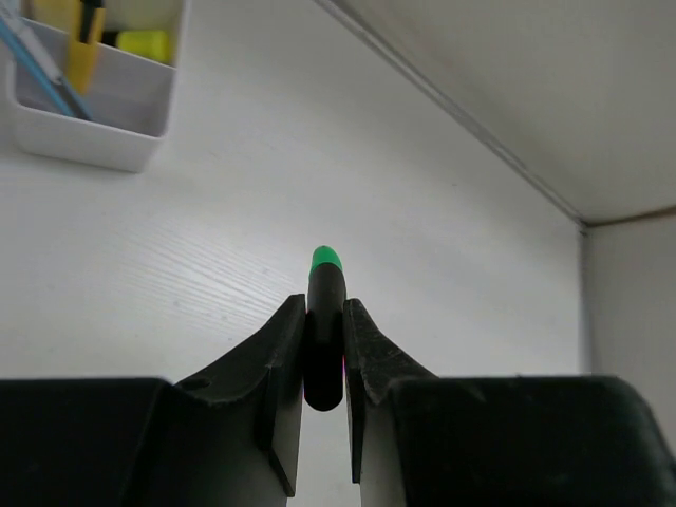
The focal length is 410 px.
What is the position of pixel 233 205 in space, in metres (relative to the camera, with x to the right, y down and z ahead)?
(-0.103, -0.052, 0.398)

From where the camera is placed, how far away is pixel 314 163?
465 millimetres

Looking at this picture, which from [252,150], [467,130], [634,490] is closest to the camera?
[634,490]

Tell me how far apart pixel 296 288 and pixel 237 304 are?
0.065 meters

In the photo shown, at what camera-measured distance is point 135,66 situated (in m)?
0.284

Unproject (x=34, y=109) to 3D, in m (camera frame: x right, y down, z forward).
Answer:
(-0.190, -0.093, 0.254)

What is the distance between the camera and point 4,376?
0.275m

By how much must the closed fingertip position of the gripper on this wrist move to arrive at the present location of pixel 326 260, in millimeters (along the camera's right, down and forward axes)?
(0, -16, 26)

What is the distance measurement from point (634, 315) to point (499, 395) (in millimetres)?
914

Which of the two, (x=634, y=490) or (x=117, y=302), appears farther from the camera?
(x=117, y=302)

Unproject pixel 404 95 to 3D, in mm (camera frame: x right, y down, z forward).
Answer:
(89, -232, 584)

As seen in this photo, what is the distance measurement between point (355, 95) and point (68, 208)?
35.4cm

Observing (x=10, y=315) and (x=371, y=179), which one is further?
(x=371, y=179)

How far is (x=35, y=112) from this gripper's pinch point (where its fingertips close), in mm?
238

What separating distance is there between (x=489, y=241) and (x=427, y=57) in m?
0.293

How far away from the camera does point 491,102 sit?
663 millimetres

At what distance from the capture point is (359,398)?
42 mm

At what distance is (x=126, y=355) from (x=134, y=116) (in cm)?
19.0

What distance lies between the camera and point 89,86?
296 mm

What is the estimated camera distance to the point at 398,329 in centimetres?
48.8

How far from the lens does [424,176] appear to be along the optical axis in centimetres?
57.2

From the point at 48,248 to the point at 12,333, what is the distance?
0.063 meters

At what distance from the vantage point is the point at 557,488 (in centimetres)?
3.0

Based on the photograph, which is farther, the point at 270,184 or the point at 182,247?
the point at 270,184

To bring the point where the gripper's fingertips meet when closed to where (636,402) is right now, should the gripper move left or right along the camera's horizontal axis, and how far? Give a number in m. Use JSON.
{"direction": "right", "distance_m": 0.031}

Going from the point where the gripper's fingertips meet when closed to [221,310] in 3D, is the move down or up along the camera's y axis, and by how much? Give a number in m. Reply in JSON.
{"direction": "down", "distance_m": 0.029}

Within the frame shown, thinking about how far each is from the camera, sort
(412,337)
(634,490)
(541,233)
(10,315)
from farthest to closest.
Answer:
(541,233)
(412,337)
(10,315)
(634,490)
